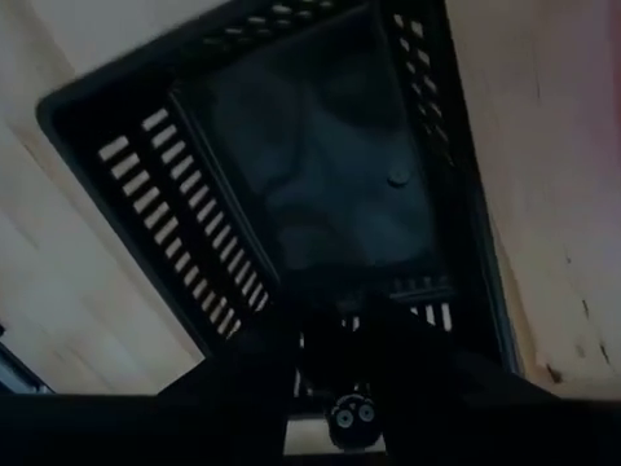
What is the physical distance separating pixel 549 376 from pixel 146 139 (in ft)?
0.691

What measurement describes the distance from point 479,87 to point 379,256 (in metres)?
0.078

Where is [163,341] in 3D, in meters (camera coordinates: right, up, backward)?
(-0.089, -0.065, -0.251)

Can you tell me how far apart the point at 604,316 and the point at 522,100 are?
0.106m

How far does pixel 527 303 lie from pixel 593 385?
0.063m

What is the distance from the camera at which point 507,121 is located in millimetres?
148

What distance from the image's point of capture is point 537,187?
0.523 ft

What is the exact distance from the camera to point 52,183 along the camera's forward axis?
0.197 meters

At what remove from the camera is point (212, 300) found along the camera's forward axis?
162mm

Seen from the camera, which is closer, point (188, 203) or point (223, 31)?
point (223, 31)

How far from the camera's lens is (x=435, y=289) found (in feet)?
0.619

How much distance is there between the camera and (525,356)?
207 mm

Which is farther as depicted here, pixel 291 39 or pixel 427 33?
pixel 291 39

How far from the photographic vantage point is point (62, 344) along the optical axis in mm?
272

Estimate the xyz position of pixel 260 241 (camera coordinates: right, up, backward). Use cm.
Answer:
(-2.3, -0.4, -19.2)

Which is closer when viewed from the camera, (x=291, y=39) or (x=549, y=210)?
(x=291, y=39)

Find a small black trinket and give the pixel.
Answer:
(349, 414)

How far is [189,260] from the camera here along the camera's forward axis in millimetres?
153
